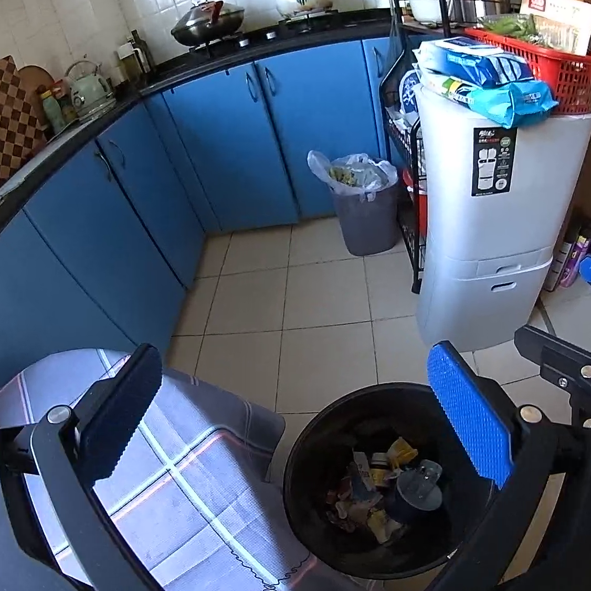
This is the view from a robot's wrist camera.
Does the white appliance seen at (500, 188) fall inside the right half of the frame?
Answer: yes
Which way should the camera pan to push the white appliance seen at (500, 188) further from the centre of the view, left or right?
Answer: left
